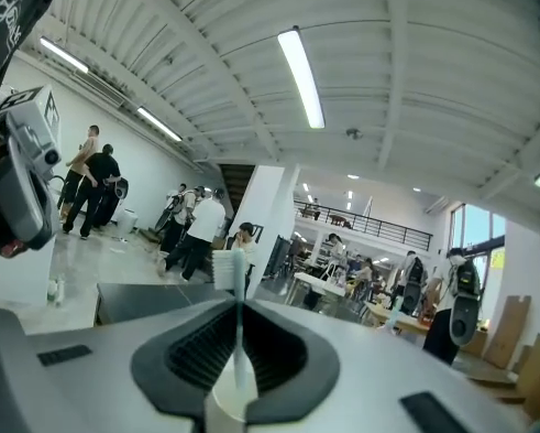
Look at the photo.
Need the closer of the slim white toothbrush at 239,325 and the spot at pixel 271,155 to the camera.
slim white toothbrush at 239,325
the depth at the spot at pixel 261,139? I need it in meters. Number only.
2.571
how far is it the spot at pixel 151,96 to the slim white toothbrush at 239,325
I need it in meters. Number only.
3.574
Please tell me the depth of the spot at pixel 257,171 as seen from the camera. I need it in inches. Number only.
131.3
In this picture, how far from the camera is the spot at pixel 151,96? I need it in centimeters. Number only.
206.9
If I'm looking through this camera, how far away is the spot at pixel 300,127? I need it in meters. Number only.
2.212
